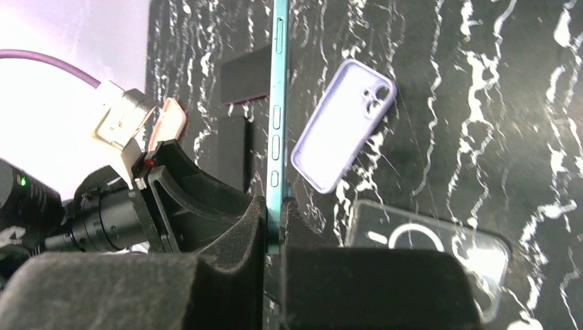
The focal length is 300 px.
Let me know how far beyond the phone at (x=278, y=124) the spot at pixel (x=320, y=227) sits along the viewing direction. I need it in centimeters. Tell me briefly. Looks like 24.7 cm.
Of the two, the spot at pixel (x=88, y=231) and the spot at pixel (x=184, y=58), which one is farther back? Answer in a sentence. The spot at pixel (x=184, y=58) is further away.
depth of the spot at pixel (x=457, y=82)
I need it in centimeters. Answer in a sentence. The camera is 27.6 cm from the spot at pixel (x=457, y=82).
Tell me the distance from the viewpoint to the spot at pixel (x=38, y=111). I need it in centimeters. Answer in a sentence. I'd estimate 61.0 cm.
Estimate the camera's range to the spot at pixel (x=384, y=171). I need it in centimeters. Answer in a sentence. The camera is 32.3 cm from the spot at pixel (x=384, y=171).
